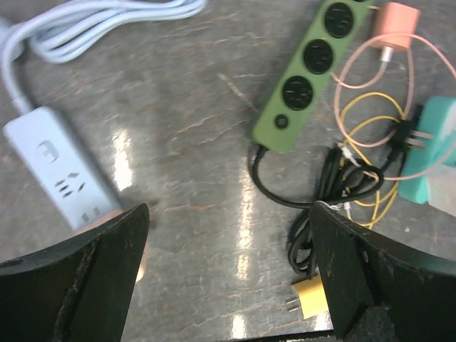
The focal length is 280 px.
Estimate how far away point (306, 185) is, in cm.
35.3
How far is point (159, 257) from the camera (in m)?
0.326
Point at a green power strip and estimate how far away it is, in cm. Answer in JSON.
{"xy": [304, 80], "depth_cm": 29.7}
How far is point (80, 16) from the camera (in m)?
0.246
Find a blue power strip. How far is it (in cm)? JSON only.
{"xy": [437, 121], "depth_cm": 33.2}
